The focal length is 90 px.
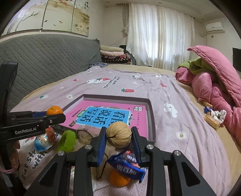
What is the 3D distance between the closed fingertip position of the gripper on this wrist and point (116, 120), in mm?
157

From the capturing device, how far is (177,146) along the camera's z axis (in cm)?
19.0

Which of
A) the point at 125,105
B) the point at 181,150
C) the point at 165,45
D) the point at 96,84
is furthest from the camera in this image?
the point at 165,45

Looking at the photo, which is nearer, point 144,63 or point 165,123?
point 165,123

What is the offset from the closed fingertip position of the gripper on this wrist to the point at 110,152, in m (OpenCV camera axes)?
(-0.018, 0.048, 0.020)

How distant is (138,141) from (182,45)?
320.8 cm

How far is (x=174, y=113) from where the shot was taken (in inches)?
12.42

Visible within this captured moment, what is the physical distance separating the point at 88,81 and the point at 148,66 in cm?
232.8

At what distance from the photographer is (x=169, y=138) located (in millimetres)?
216

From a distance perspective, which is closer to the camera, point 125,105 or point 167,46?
point 125,105

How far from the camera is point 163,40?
1964mm

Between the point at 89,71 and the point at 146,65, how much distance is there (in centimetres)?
208.9

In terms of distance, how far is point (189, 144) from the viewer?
0.614 feet

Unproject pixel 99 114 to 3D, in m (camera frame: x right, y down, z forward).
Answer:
(-0.070, 0.030, 0.314)

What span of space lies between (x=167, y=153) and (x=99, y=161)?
0.194ft

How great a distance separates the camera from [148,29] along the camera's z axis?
6.269ft

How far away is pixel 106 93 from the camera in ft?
1.585

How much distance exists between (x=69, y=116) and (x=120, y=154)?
0.241m

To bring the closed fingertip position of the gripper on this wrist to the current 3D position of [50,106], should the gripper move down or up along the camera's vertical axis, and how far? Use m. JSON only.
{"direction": "up", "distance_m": 0.031}

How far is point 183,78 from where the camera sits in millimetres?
729

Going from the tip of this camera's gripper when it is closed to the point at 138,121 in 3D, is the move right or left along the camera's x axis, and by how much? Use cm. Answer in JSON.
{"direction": "right", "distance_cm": 5.5}

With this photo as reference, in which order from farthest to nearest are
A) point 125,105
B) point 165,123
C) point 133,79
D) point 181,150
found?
point 133,79, point 125,105, point 165,123, point 181,150

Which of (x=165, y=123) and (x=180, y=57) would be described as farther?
(x=180, y=57)

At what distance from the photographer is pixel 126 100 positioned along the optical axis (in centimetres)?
38.5

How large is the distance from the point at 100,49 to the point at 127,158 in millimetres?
2085

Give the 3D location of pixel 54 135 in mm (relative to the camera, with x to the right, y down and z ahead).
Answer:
(-173, 78, 190)

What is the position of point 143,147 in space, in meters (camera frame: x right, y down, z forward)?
(0.020, 0.036, 0.074)
